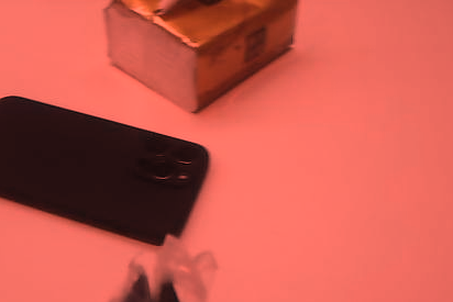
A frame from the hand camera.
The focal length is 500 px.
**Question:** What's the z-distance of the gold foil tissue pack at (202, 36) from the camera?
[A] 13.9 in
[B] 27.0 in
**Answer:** A

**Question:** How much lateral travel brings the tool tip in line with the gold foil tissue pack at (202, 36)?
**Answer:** 0.3 in right

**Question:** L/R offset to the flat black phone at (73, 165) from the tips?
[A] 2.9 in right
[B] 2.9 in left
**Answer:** B

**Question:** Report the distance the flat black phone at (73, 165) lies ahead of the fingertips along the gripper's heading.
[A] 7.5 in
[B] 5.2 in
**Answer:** A

